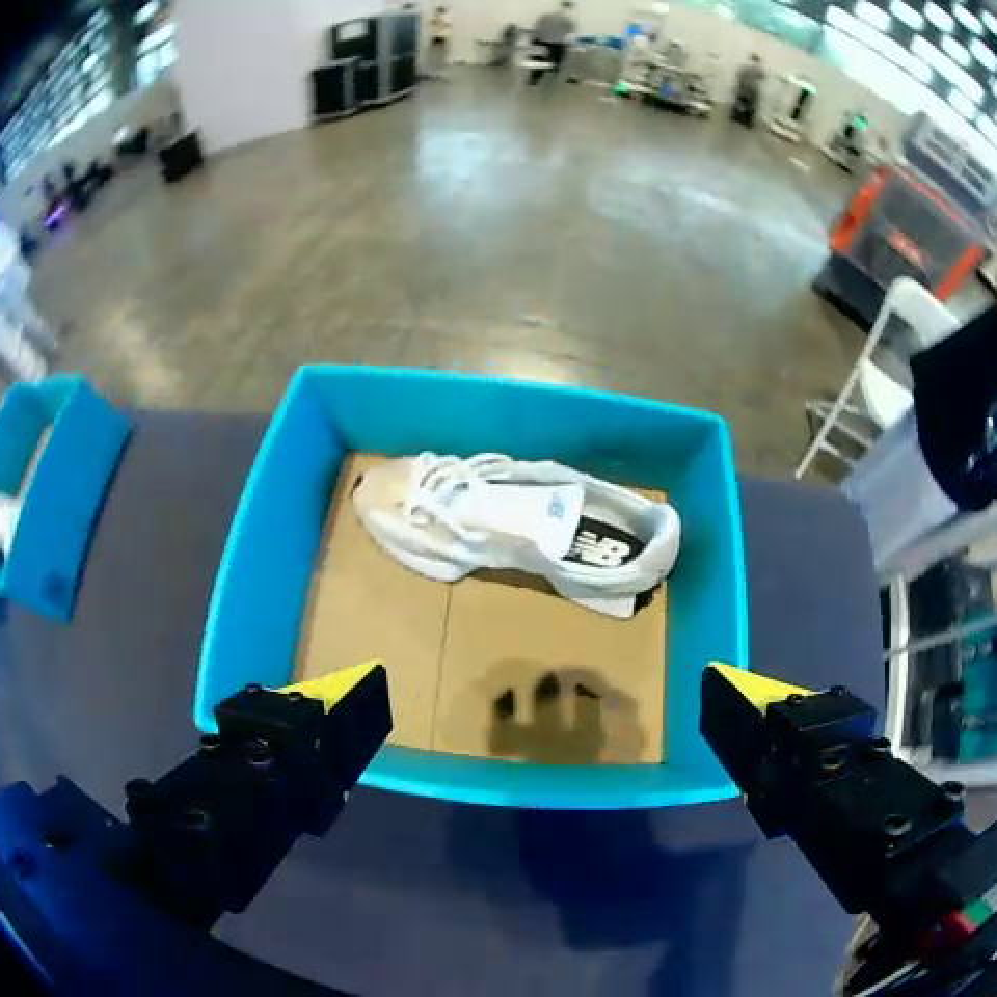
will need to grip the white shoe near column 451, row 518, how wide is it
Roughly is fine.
9 cm.
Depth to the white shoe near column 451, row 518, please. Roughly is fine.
33 cm.
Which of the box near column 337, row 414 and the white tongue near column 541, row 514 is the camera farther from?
The box.
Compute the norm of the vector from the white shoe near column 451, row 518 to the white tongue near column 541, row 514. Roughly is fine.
7 cm.
